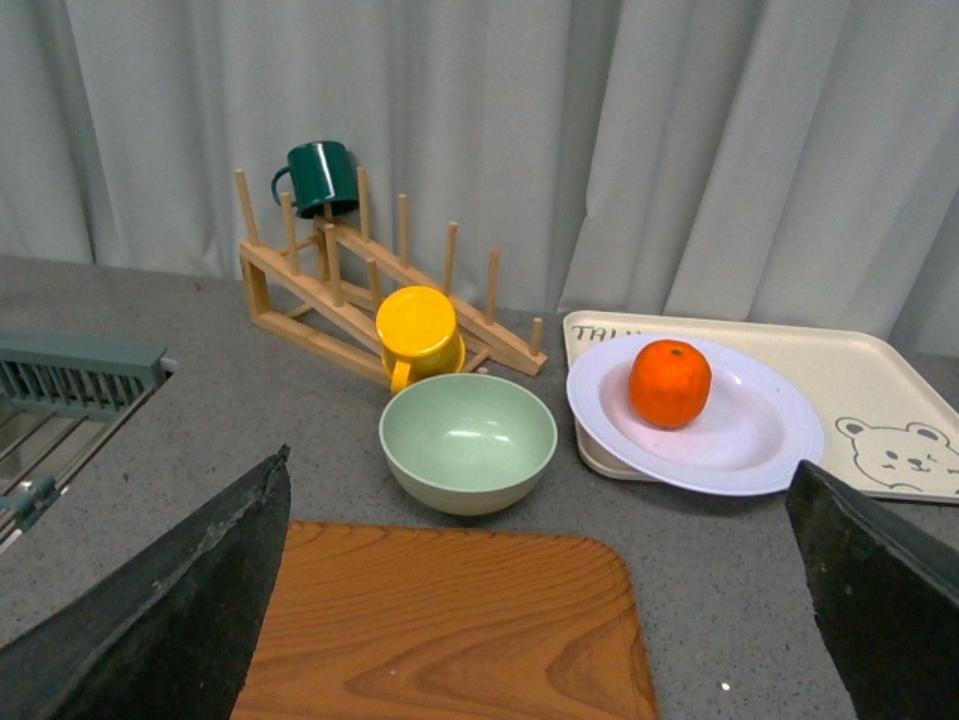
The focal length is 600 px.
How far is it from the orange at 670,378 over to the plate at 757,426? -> 12.1 centimeters
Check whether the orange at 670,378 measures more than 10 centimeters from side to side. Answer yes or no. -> no
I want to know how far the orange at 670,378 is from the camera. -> 52.5 centimeters
